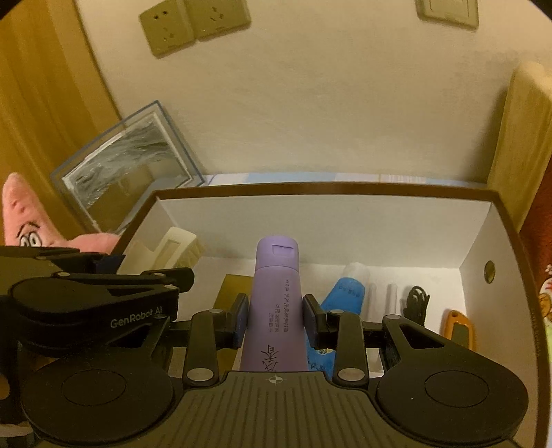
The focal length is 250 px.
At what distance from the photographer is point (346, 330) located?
81 millimetres

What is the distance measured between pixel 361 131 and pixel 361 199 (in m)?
0.19

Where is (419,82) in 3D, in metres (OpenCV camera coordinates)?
(0.184, -0.201, 0.248)

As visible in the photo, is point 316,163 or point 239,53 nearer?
point 239,53

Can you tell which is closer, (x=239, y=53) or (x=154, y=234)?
(x=154, y=234)

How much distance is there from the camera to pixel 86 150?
1.000 ft

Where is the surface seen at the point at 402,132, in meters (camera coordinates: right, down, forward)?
(0.180, -0.150, 0.311)

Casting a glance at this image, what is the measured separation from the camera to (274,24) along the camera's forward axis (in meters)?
0.24

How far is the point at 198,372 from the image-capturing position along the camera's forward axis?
0.189 ft

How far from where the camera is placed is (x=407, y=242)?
0.23m

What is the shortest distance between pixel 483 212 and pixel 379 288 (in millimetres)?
131

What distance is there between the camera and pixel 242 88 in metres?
0.32

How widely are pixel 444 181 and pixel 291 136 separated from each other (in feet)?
0.83

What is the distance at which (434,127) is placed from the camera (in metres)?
0.29

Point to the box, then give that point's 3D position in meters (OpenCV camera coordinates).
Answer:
(475, 241), at (0.195, 0.002, 0.196)

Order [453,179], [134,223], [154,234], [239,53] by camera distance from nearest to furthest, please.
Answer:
1. [134,223]
2. [154,234]
3. [239,53]
4. [453,179]

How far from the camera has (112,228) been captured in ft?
1.18

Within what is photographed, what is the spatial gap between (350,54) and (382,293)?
0.938 feet
